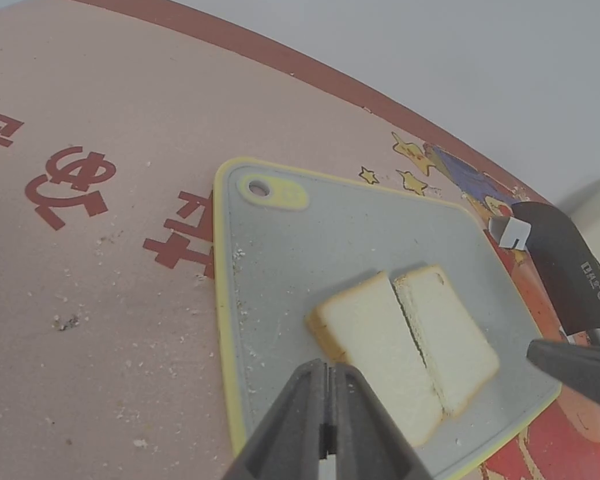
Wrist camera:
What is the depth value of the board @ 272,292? 0.141 m.
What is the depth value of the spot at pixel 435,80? 0.406 m.
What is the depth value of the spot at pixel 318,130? 0.262 m.
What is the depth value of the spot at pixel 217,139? 0.195 m.
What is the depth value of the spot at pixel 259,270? 0.145 m.
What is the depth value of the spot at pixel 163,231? 0.138 m.
